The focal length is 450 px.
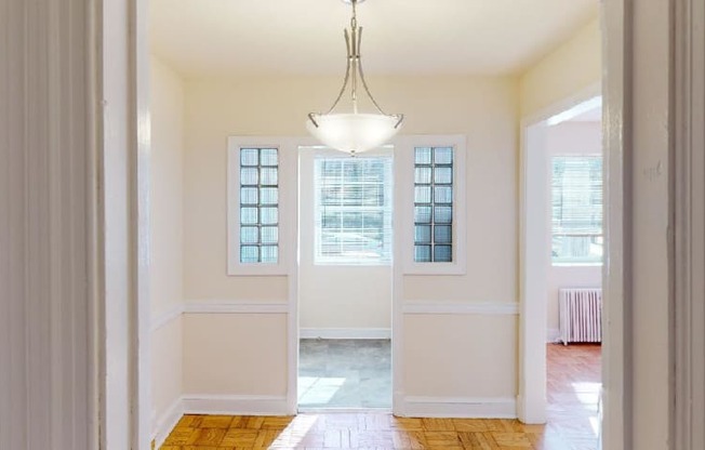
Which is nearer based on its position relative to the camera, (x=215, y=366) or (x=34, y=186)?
(x=34, y=186)

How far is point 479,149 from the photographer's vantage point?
341cm

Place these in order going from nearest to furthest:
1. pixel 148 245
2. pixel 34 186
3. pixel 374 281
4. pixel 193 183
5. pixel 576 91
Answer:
pixel 34 186 → pixel 148 245 → pixel 576 91 → pixel 193 183 → pixel 374 281

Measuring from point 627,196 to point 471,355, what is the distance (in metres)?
3.15

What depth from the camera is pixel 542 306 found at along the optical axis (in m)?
3.33

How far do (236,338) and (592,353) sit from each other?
3.88 meters

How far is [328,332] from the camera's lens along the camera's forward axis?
5.69 m

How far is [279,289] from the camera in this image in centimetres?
346

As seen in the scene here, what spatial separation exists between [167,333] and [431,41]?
258 cm

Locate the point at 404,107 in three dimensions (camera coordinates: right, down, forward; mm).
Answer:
(396, -886, 3426)

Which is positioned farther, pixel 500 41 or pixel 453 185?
pixel 453 185

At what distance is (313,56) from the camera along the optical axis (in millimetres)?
2947

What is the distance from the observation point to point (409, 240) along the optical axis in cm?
345

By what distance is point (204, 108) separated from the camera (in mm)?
3430

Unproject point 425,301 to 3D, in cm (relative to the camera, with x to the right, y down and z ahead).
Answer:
(55, 58, 344)

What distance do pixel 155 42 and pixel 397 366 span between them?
8.94 ft

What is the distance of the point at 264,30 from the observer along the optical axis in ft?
8.22

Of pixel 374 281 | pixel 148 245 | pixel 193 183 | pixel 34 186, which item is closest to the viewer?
pixel 34 186

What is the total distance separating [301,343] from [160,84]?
3.49 m

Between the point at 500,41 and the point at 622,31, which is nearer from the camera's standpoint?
the point at 622,31

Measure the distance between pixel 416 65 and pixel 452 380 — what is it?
91.6 inches

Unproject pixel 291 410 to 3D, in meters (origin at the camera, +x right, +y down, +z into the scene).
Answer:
(-0.46, 1.40, 3.43)

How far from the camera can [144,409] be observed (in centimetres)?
65
